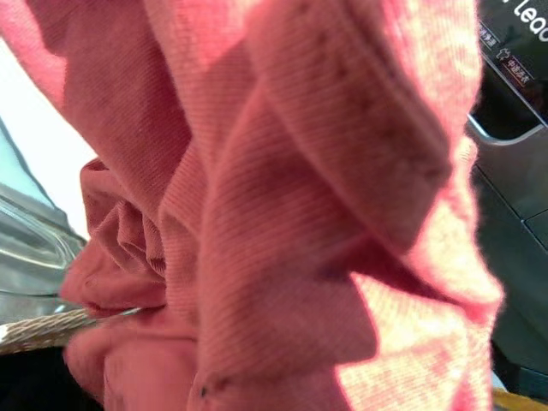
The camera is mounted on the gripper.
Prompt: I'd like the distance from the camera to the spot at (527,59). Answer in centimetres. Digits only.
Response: 17.7

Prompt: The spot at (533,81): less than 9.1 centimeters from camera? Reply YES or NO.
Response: NO

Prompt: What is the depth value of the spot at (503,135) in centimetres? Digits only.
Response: 19.2

